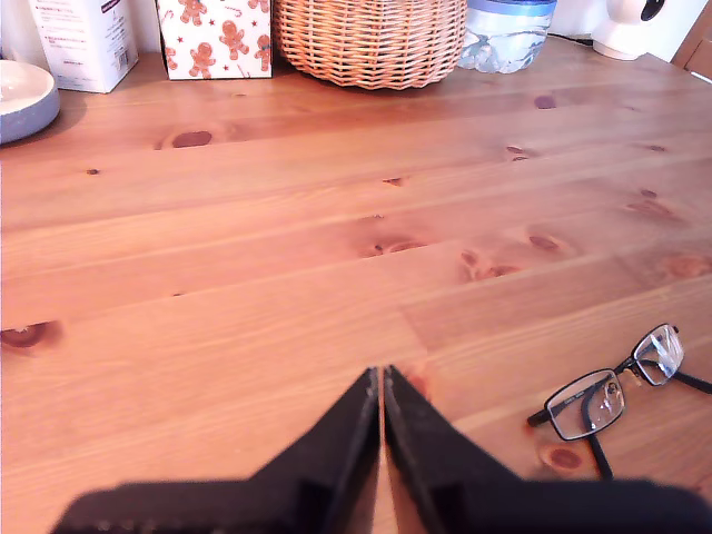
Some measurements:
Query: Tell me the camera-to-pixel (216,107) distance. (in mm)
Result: 461
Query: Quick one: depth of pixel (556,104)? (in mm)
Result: 498
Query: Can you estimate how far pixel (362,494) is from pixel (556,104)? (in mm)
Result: 489
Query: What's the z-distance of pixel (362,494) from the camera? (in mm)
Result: 99
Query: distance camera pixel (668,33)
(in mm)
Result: 647
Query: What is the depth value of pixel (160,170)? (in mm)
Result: 389
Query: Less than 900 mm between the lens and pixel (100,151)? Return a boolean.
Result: true
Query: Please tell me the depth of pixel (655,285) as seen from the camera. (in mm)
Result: 328
